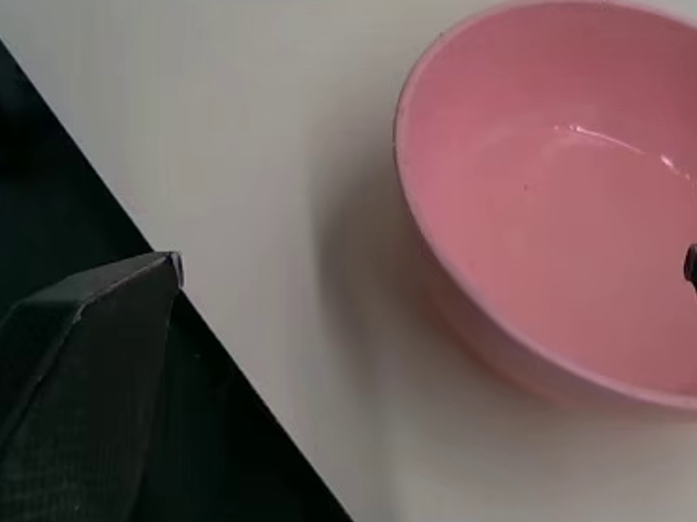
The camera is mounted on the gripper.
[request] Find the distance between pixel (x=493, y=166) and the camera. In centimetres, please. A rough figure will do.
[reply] 24
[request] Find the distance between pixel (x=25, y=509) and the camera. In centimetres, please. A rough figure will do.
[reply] 6
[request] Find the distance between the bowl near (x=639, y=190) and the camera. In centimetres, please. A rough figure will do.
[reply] 24
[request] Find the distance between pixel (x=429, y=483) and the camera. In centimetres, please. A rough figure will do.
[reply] 21
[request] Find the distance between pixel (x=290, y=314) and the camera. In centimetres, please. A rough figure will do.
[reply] 23
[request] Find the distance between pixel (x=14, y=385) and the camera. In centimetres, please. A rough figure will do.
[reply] 7
